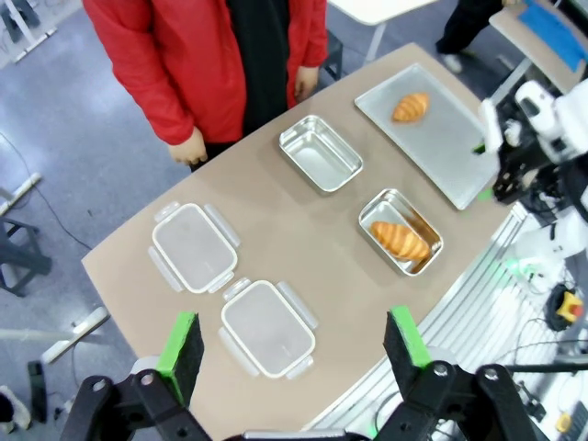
[request] Find the depth of the bread at (405,245). Report lengths in centimetres. No need to be exact.
[reply] 70cm
[request] longest dimension the bread at (405,245)
Report lengths in centimetres. No need to be exact.
[reply] 13cm
[request] Determine the distance from the container at (317,152) to the bread at (405,245). Report lengths in centimetres. No need to be exact.
[reply] 31cm
[request] what is distance of the container at (317,152) to the camera
Report lengths in centimetres. No need to be exact.
[reply] 80cm
